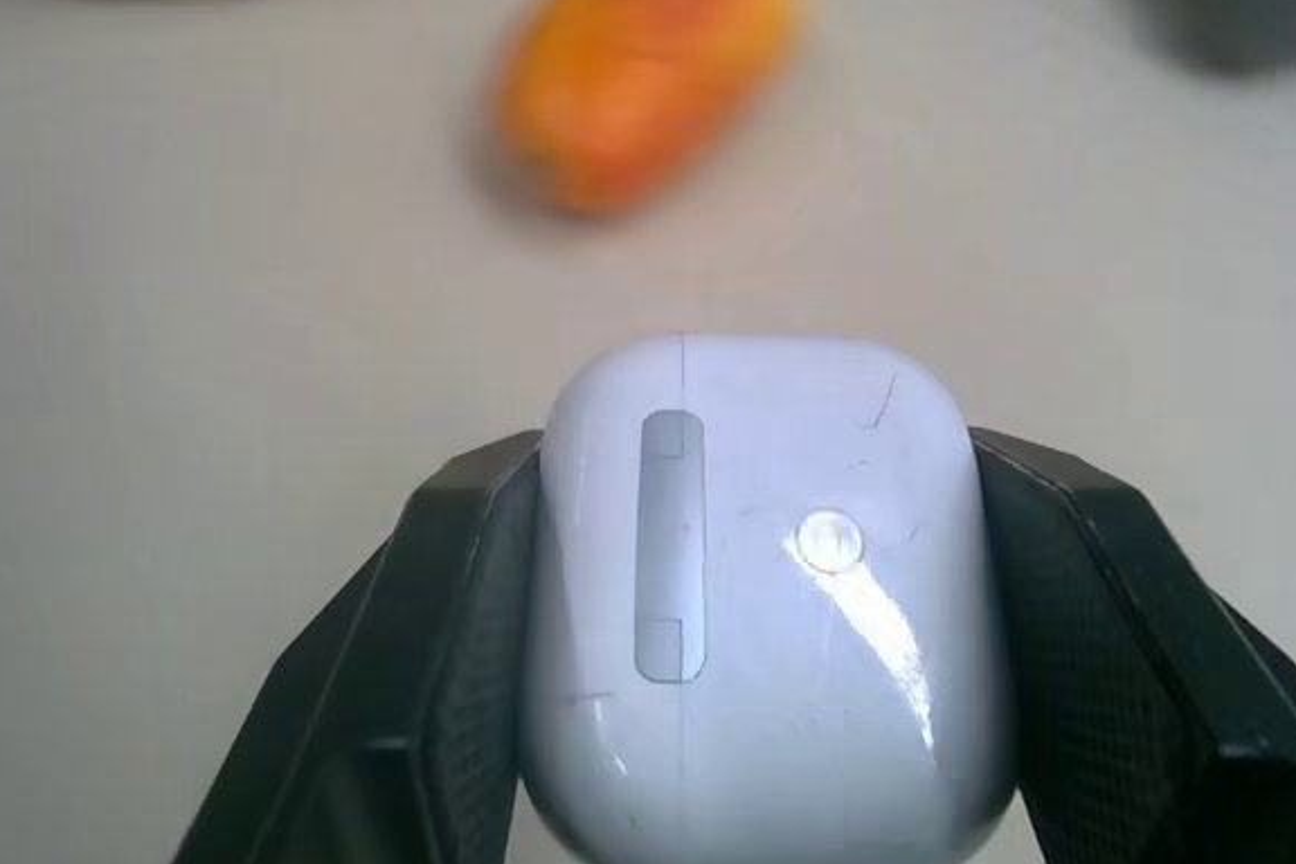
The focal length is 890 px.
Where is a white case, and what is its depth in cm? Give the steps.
Pixel: (768, 680)
Endpoints: (532, 612), (997, 612)
Size in the image = 997 − 532 = 465 px
Physical size ≈ 4.2 cm
Distance from the camera = focal length × physical size / size in the image = 890 × 4.2 / 465 = 8.0 cm
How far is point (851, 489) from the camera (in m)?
0.083
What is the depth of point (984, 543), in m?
0.085
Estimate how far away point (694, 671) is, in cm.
7.3
